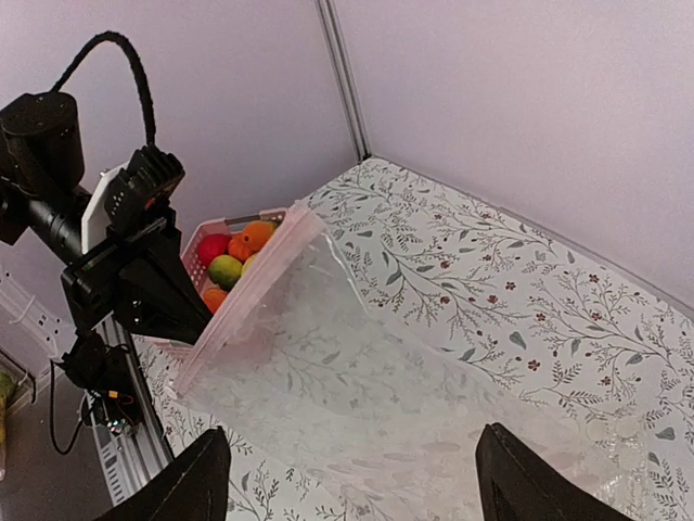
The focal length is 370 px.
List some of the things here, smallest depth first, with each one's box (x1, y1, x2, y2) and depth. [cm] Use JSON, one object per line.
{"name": "orange fruit", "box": [241, 220, 275, 253], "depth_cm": 61.2}
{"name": "green fruit", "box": [208, 255, 243, 291], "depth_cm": 63.4}
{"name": "red fruit", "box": [197, 234, 230, 268], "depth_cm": 68.9}

